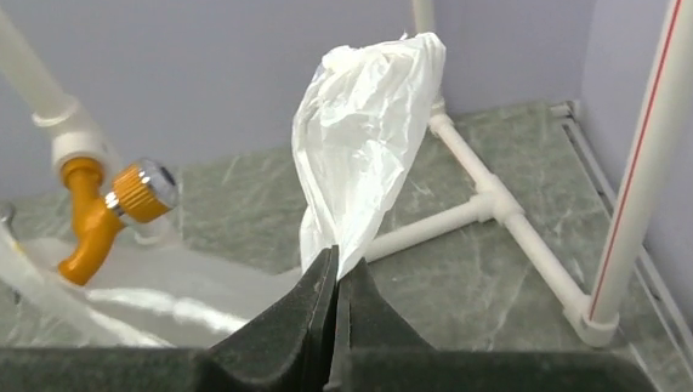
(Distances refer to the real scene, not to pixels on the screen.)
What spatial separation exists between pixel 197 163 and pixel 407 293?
0.411m

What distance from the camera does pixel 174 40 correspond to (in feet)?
2.232

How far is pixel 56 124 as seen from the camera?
1.260ft

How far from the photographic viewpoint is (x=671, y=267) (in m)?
0.580

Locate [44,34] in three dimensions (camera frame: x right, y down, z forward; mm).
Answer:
(-378, -202, 665)

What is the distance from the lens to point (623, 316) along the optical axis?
1.769ft

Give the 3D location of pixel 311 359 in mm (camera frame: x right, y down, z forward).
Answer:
(-5, 23, 73)

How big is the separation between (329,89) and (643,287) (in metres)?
0.563

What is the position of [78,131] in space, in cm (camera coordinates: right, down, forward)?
(-19.8, -4.7, 39.2)

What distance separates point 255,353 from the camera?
0.254 ft

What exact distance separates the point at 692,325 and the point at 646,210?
0.955 feet

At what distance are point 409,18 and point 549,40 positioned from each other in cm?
19.8

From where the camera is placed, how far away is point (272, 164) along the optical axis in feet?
2.609

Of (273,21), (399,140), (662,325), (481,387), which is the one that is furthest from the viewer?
(273,21)

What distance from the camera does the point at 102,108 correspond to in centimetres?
74.9

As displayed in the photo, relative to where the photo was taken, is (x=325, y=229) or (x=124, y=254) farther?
(x=124, y=254)

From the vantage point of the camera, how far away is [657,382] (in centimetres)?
49.0

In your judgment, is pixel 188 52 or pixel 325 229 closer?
pixel 325 229

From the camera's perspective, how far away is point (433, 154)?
745 mm

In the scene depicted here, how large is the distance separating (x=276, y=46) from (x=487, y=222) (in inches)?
14.00

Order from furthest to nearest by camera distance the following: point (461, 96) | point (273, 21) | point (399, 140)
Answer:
point (461, 96) → point (273, 21) → point (399, 140)

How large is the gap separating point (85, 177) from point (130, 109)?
41.5 cm
